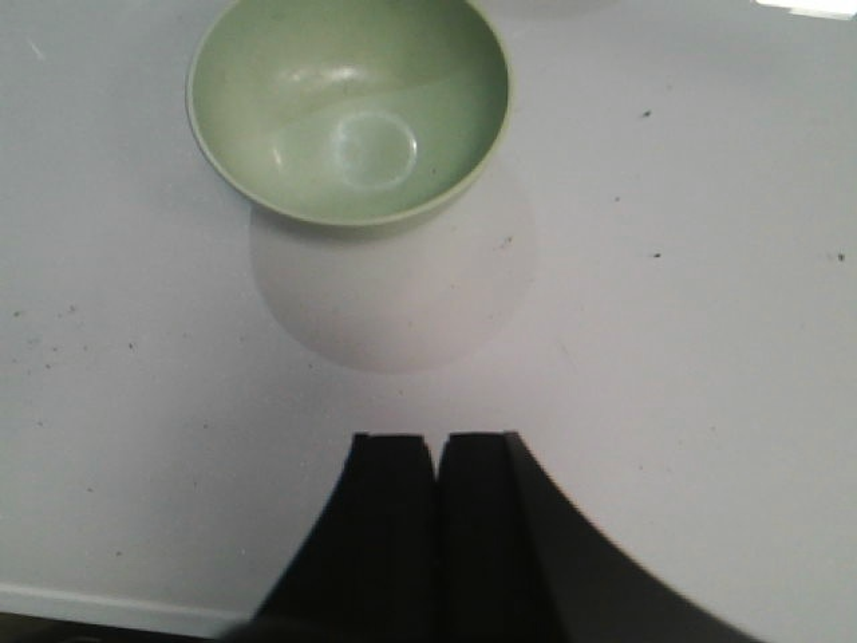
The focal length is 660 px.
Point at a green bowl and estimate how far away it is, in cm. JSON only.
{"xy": [346, 113], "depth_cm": 33.9}
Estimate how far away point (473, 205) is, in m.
0.321
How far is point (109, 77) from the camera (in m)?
0.341
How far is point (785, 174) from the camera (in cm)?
33.1
